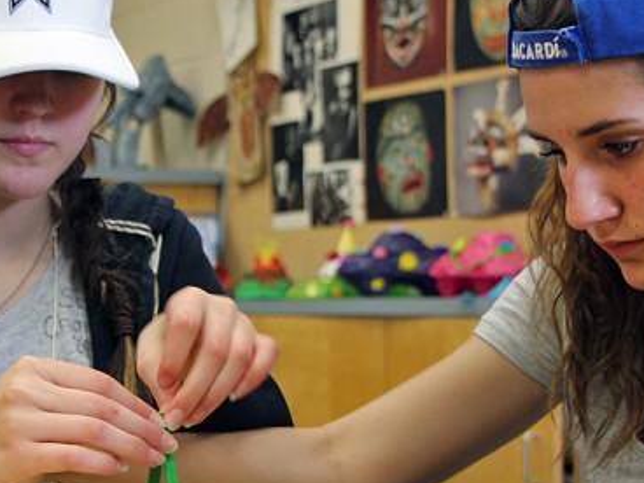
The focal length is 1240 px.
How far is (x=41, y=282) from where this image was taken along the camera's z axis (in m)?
1.41

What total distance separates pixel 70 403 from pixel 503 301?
561 millimetres

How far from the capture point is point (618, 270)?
1243mm

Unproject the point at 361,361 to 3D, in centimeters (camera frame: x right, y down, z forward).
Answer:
(9, 28, 285)

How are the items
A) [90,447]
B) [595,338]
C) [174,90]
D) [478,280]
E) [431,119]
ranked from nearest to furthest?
[90,447] < [595,338] < [478,280] < [431,119] < [174,90]

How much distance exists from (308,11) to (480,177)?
0.93 metres

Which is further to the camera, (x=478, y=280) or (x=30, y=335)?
(x=478, y=280)

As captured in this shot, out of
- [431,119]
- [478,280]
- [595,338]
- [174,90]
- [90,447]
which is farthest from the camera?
[174,90]

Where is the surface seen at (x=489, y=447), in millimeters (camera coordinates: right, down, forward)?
(181, 223, 1333)

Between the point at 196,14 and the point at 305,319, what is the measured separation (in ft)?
5.26

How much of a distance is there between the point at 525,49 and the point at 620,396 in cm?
37

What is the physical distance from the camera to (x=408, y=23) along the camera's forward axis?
10.8ft

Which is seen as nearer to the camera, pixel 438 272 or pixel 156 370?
pixel 156 370

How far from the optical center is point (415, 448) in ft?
4.22

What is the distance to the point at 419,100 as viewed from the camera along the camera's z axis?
3.24 m

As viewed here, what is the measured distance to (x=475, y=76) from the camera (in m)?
3.06

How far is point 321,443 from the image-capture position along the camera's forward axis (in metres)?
1.29

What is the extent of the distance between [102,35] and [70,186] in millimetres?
209

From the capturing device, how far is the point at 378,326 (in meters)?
2.79

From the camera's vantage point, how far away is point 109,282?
4.57 feet

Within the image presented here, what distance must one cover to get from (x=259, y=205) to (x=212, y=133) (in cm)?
38

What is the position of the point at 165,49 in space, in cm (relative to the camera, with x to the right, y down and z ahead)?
(-56, -68, 443)

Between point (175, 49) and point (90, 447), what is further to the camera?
point (175, 49)
